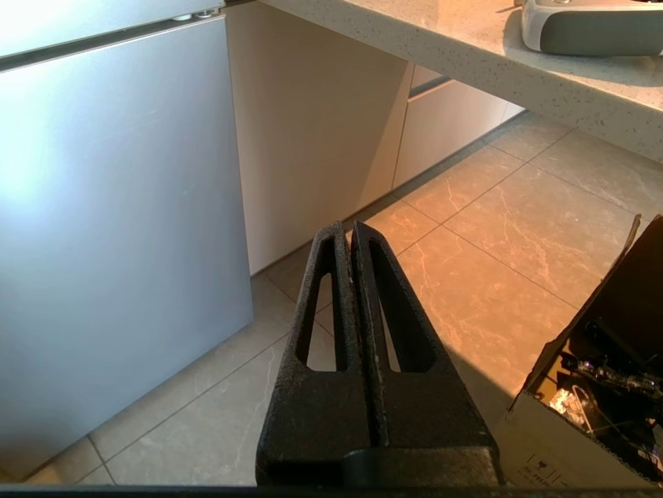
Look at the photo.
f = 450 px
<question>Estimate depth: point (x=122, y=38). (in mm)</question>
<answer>578</answer>
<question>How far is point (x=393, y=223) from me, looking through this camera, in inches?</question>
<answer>58.6</answer>
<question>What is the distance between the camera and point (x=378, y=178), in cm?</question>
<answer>136.6</answer>
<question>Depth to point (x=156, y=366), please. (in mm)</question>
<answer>979</answer>
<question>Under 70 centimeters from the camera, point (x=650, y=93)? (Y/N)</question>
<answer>Y</answer>
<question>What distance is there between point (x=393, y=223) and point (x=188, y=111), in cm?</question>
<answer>91.1</answer>
